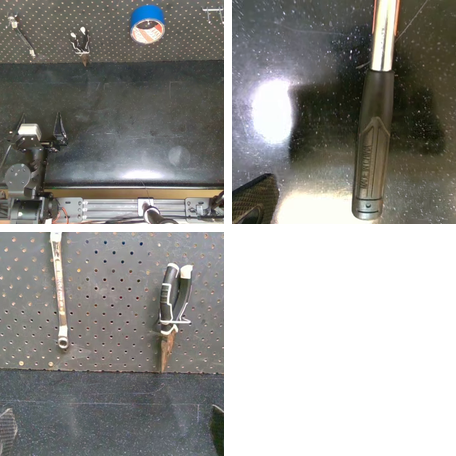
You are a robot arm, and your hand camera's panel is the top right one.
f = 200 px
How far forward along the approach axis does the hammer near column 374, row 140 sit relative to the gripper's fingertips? The hammer near column 374, row 140: 0.005m.
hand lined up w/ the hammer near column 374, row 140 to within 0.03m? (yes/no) yes
